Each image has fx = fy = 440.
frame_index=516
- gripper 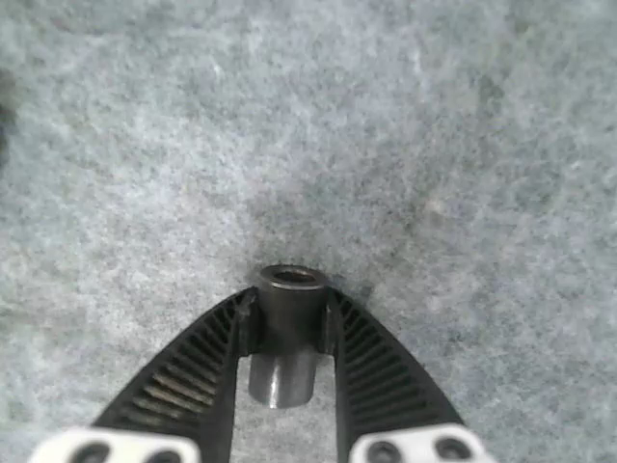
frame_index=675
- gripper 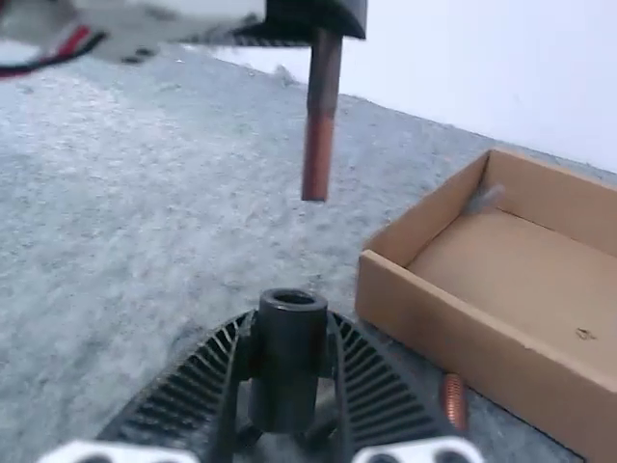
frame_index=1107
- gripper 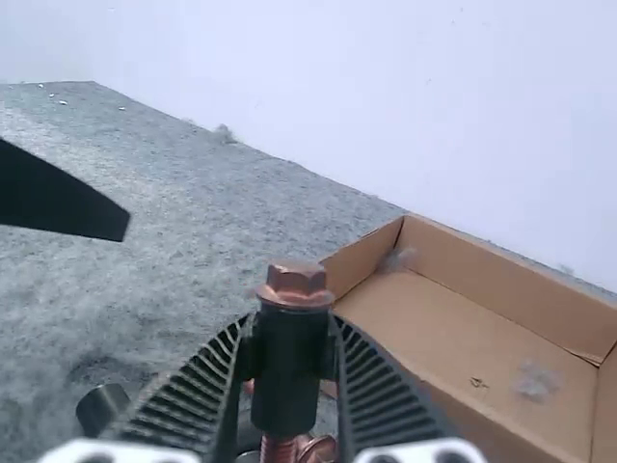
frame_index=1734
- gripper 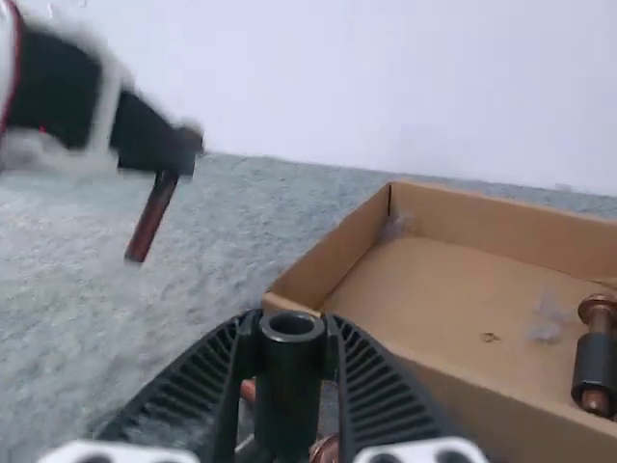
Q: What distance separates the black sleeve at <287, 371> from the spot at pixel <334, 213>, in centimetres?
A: 23.3
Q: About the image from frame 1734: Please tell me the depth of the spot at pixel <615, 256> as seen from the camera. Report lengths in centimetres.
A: 24.5
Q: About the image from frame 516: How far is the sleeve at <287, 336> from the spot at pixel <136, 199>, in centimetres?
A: 5.4
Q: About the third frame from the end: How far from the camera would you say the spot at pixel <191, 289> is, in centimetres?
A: 22.6
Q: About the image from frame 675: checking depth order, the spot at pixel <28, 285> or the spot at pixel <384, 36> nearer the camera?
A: spot at pixel <28, 285>
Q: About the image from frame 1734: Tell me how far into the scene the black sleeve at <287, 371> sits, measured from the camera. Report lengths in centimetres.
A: 11.5
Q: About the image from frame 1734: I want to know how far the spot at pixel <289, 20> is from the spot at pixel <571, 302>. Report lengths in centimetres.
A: 30.9
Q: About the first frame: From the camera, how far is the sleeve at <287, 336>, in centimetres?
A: 11.2
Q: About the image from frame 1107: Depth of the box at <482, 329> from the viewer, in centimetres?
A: 26.9
